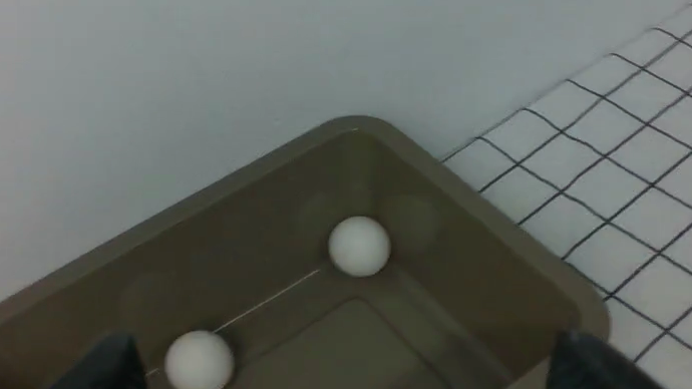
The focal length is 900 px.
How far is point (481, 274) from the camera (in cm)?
53.3
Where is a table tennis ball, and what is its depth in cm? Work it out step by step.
Location: (357, 240)
Opposite edges: (328, 246), (389, 246)
Span in the image = 389 − 328 = 61 px
True span ≈ 4.0 cm
Depth = focal length × true span ÷ span in the image = 900 × 4.0 ÷ 61 = 59.0 cm
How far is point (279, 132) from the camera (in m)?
0.566
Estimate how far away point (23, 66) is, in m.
0.439
